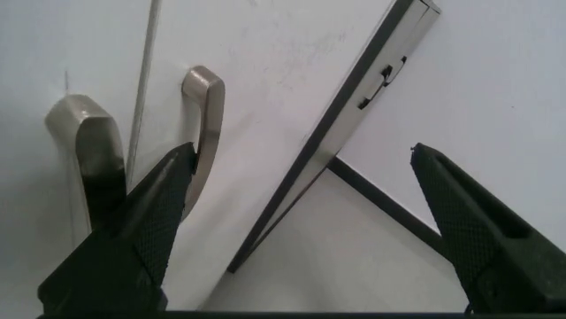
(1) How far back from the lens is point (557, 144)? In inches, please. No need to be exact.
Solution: 28 in
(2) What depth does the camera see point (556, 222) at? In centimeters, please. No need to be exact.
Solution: 77 cm
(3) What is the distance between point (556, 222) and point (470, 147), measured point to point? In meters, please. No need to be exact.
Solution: 0.31 m
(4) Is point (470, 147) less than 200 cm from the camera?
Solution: yes
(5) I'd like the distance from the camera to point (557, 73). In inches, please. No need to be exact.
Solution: 25 in
